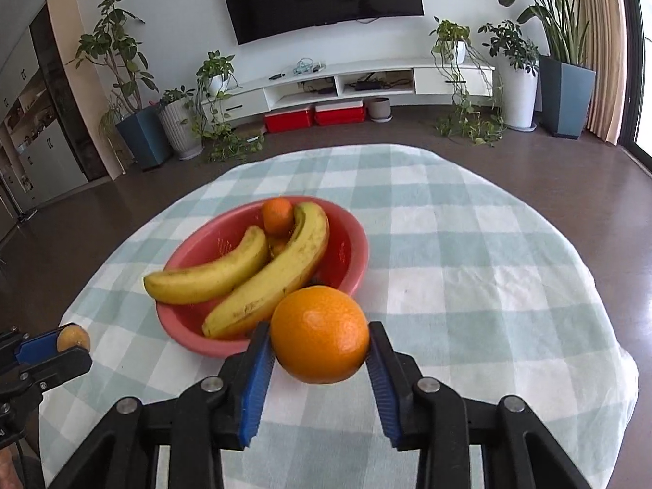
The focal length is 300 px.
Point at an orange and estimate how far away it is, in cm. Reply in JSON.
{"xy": [318, 330], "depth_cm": 10.1}
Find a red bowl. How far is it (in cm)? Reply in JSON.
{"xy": [187, 334], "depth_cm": 19.9}
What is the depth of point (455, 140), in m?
1.518
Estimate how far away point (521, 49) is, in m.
1.138
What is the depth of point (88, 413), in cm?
20.8
